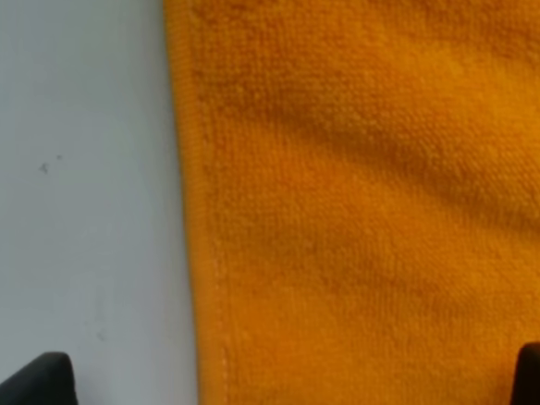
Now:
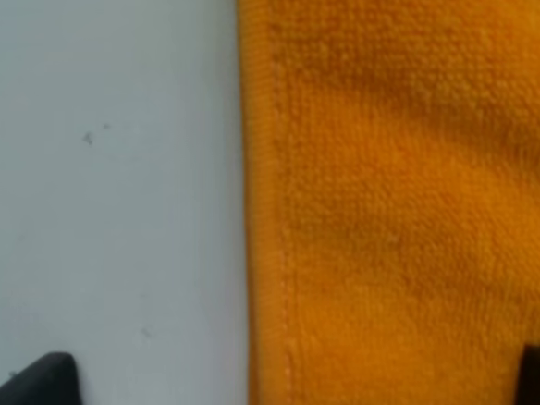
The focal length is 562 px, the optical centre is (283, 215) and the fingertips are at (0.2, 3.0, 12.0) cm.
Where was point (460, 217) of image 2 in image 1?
[363, 224]
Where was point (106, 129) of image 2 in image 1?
[59, 159]
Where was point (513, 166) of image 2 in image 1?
[404, 180]
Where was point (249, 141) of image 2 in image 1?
[183, 168]
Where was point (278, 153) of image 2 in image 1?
[208, 177]
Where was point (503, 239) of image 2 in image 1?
[399, 241]
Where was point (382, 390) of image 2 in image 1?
[308, 376]
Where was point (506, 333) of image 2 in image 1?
[412, 323]
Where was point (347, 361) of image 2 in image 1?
[276, 351]
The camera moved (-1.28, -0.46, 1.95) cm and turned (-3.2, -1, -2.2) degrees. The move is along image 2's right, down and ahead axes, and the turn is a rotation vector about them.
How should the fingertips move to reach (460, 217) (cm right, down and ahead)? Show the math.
Match in image 1: (363, 224)
Lens distortion: small
Without the rotation = (363, 224) rotated by (3.2, 1, 2.2) degrees = (373, 196)
Shift in x = 373 - 460 = -87 px
Pixels from centre = 373 - 283 = 90 px
Depth = (focal length × move right - pixels from centre × move ahead) / shift = (562 × (-1.28) - 90 × 1.95) / (-87) = (-719.36 - 175.5) / (-87) = -894.86 / (-87) = 10.3 cm
Right of the camera = (x - centre x) × depth / focal length = (460 - 283) × 10.3 / 562 = 3.2 cm
Down from the camera = (y - centre y) × depth / focal length = (217 - 215) × 10.3 / 562 = 0.0 cm
From the fingertips = (right, down, depth) - fingertips = (3.2, 0.0, 10.3) - (0.2, 3.0, 12.0) = (3.0, -3.0, -1.7) cm
Between the fingers? no
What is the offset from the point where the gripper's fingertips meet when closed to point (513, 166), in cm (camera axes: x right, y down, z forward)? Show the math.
Match in image 1: (404, 180)
Lens distortion: small
Without the rotation = (404, 180) rotated by (3.2, 1, 2.2) degrees = (417, 153)
Shift in x = 417 - 513 = -96 px
Pixels from centre = 417 - 283 = 134 px
Depth = (focal length × move right - pixels from centre × move ahead) / shift = (562 × (-1.28) - 134 × 1.95) / (-96) = (-719.36 - 261.3) / (-96) = -980.66 / (-96) = 10.2 cm
Right of the camera = (x - centre x) × depth / focal length = (513 - 283) × 10.2 / 562 = 4.2 cm
Down from the camera = (y - centre y) × depth / focal length = (166 - 215) × 10.2 / 562 = -0.9 cm
From the fingertips = (right, down, depth) - fingertips = (4.2, -0.9, 10.2) - (0.2, 3.0, 12.0) = (4.0, -3.9, -1.8) cm
Between the fingers? no
